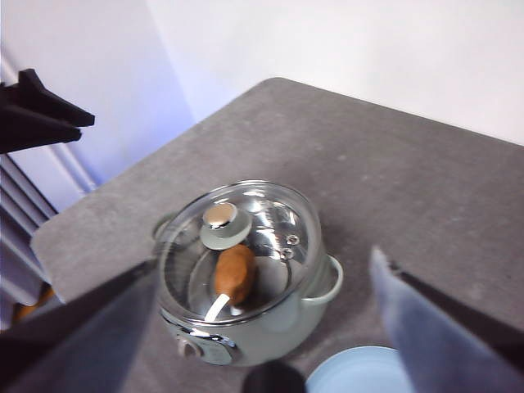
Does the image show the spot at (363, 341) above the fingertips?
No

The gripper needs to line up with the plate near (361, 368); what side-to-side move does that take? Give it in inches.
Right: 4.7 inches

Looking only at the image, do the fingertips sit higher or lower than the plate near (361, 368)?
Higher

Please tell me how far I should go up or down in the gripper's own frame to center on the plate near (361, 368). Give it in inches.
Down: 12.1 inches

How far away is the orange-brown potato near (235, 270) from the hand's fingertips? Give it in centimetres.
38.5 centimetres

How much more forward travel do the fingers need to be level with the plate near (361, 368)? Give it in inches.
9.7 inches

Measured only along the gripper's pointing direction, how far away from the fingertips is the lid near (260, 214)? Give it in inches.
16.3 inches

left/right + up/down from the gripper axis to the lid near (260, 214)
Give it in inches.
Left: 0.4 inches, down: 6.5 inches

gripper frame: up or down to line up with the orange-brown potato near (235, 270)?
Down

